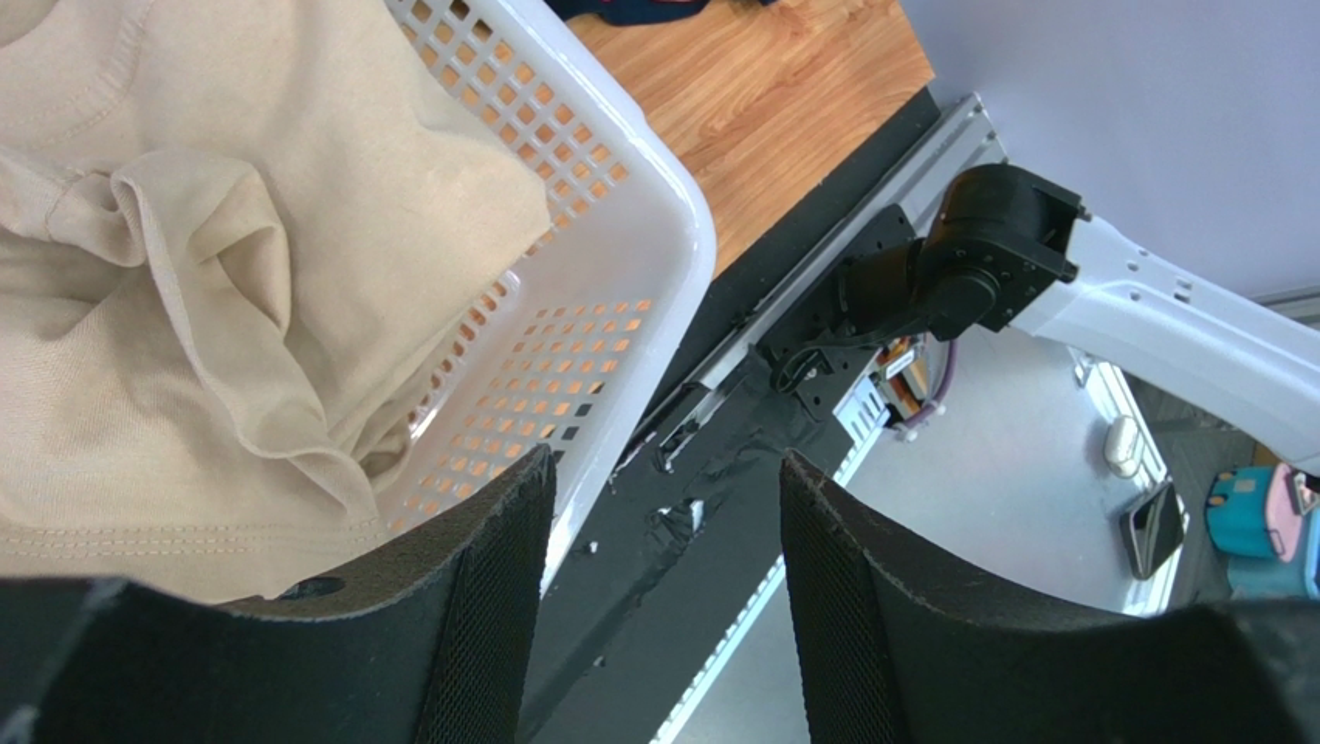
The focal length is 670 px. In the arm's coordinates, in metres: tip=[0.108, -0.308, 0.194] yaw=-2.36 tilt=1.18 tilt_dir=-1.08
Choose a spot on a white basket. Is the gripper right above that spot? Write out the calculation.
White basket: pixel (547, 378)
Where the gripper would land: (427, 486)
Error right in the image ≈ 0.032 m
Error up in the image ≈ 0.045 m
Image right, in the arm's axes = (cos(yaw), sin(yaw)) = (cos(-2.36), sin(-2.36)) = (-0.710, -0.704)
Image up, in the arm's axes = (-sin(yaw), cos(yaw)) = (0.704, -0.710)
Move = error right × image right + error up × image up = 0.032 × (-0.710, -0.704) + 0.045 × (0.704, -0.710) = (0.009, -0.054) m
New position = tip + move = (0.108, -0.308) + (0.009, -0.054) = (0.117, -0.362) m
Length of the move = √(0.009² + (-0.054)²) = 0.055 m
Lined up (within 0.02 m)? 0.055 ≥ 0.02, so no
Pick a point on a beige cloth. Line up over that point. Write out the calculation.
Beige cloth: pixel (268, 210)
Where the gripper would land: (427, 486)
Error right in the image ≈ -0.078 m
Error up in the image ≈ 0.076 m
Image right, in the arm's axes = (cos(yaw), sin(yaw)) = (cos(-2.36), sin(-2.36)) = (-0.710, -0.704)
Image up, in the arm's axes = (-sin(yaw), cos(yaw)) = (0.704, -0.710)
Move = error right × image right + error up × image up = -0.078 × (-0.710, -0.704) + 0.076 × (0.704, -0.710) = (0.109, 0.001) m
New position = tip + move = (0.108, -0.308) + (0.109, 0.001) = (0.217, -0.307) m
Length of the move = √(0.109² + 0.001²) = 0.109 m
Lined up already (within 0.02 m)? 0.109 ≥ 0.02, so no
